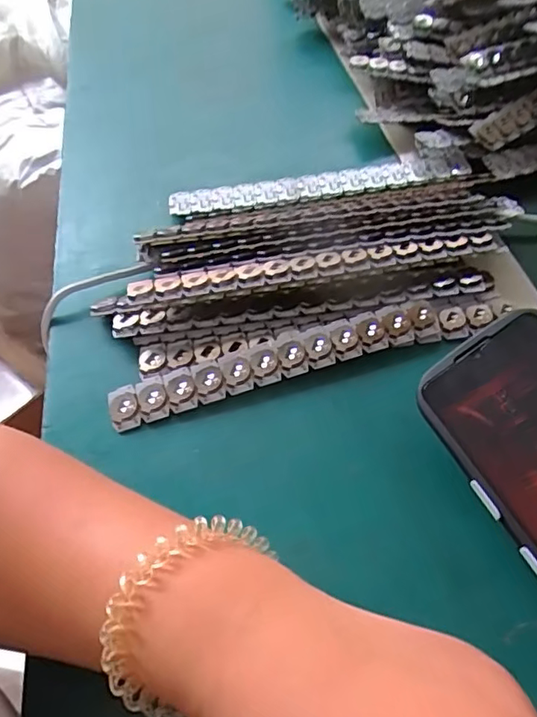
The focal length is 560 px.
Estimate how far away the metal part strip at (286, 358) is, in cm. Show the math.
Opposite edges: (109, 410), (507, 301)
Real size ≈ 26.7 cm
Size in the image = √((507 - 109)² + (410 - 301)²) = 413 px
Distance from the camera = focal length · real size / size in the image = 560 · 26.7 / 413 = 36.2 cm
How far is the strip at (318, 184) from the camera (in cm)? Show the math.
Opposite edges: (168, 206), (465, 165)
Real size ≈ 25.5 cm
Size in the image = √((465 - 168)² + (206 - 165)²) = 300 px
Distance from the camera = focal length · real size / size in the image = 560 · 25.5 / 300 = 47.6 cm
